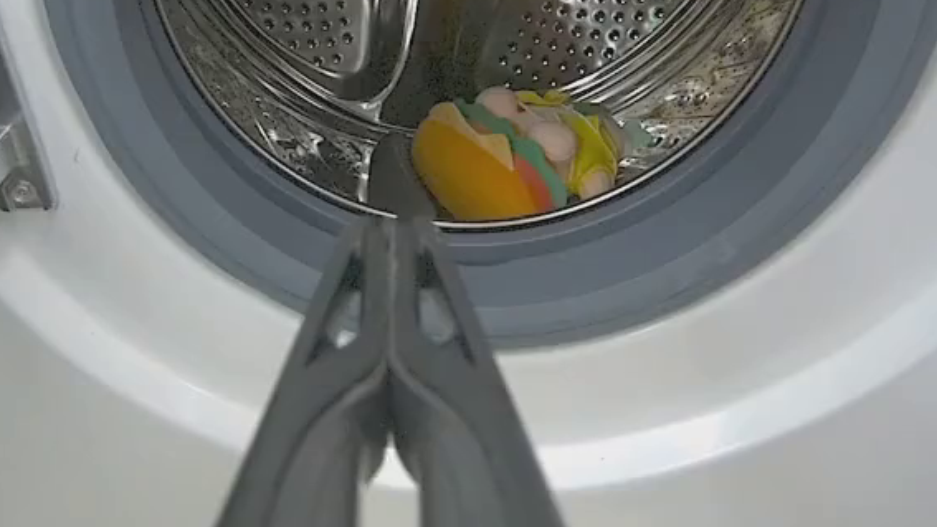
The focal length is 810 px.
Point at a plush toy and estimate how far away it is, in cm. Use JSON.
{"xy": [519, 152], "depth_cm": 58.1}
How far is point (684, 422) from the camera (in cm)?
40.6
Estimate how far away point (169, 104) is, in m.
0.367
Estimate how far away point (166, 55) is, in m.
0.388
